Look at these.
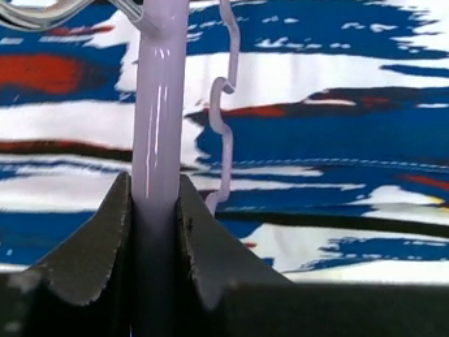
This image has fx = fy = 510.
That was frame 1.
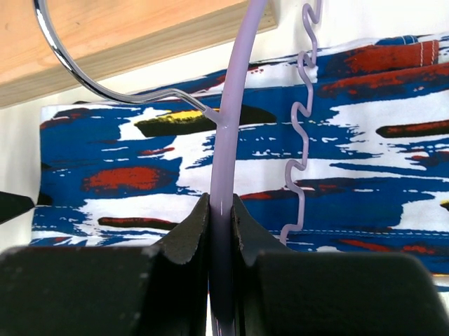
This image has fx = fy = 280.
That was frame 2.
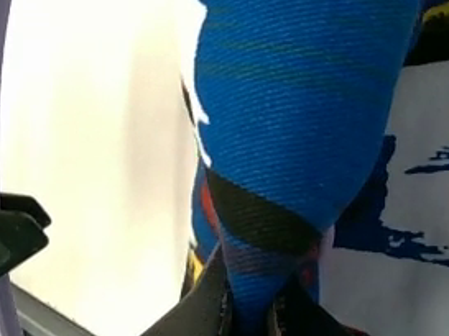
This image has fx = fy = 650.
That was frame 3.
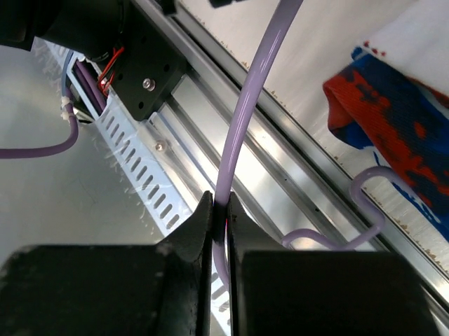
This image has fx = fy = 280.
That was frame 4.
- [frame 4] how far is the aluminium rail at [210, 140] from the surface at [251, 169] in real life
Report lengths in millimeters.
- about 40 mm
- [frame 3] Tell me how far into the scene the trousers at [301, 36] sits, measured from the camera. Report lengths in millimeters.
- about 103 mm
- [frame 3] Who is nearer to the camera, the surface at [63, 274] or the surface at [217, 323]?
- the surface at [217, 323]
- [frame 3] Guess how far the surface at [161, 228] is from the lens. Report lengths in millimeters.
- about 340 mm
